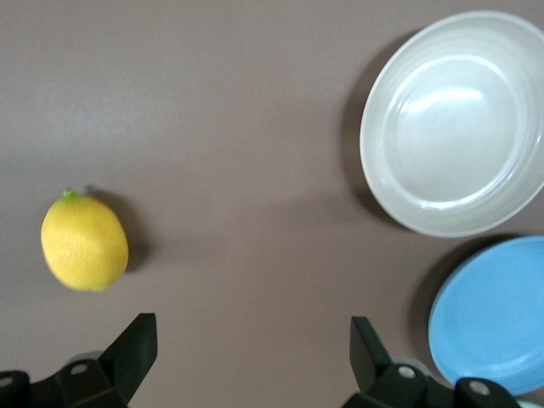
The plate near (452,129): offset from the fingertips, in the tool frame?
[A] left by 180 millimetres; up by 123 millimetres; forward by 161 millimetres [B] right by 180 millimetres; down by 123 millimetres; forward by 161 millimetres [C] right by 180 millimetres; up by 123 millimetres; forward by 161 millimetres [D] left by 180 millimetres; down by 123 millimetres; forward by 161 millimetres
C
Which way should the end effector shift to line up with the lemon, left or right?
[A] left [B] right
A
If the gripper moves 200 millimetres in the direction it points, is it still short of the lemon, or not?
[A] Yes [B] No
B
